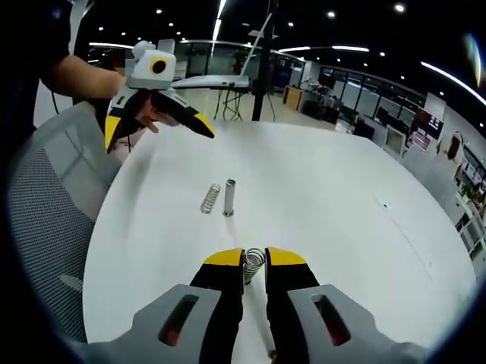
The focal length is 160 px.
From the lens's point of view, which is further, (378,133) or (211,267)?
(378,133)

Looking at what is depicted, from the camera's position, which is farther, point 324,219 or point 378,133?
point 378,133

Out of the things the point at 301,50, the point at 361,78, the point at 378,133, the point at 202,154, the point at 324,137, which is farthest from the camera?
the point at 301,50

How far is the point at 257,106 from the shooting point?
653 mm

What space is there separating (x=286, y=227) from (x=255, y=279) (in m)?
0.09

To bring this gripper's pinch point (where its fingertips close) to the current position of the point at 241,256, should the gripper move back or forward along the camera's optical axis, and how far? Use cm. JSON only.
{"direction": "back", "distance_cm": 3.2}

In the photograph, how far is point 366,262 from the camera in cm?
17.3

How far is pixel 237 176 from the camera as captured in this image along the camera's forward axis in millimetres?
300

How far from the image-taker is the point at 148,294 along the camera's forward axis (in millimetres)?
111

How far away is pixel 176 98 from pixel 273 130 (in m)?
0.39

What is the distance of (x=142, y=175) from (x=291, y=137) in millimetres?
453

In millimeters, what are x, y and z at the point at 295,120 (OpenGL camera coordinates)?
(1196, 1539, -3847)

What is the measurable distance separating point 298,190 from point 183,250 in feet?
0.74

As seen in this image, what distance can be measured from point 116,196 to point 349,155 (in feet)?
2.25

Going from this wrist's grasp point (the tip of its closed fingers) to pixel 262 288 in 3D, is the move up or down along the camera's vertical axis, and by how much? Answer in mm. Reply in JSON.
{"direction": "down", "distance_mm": 55}

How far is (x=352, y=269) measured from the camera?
16.6cm

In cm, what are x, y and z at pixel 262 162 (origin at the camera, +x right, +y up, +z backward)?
(2.8, 3.8, -35.3)

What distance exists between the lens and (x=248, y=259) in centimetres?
11.5

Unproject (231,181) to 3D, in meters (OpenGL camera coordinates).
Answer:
(-0.022, -0.002, -0.193)

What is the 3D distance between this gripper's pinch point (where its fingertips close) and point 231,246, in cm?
6.7

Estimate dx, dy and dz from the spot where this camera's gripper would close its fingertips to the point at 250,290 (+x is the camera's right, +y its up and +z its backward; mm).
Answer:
(-3, -56, -17)

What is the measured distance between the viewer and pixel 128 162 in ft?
0.92

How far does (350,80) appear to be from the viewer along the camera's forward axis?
416.7cm

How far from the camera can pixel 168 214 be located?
0.20 metres

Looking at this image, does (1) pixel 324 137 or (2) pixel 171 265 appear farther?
(1) pixel 324 137

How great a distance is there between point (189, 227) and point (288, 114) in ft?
15.03

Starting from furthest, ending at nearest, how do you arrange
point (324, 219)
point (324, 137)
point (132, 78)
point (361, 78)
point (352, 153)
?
point (361, 78) → point (324, 137) → point (352, 153) → point (324, 219) → point (132, 78)
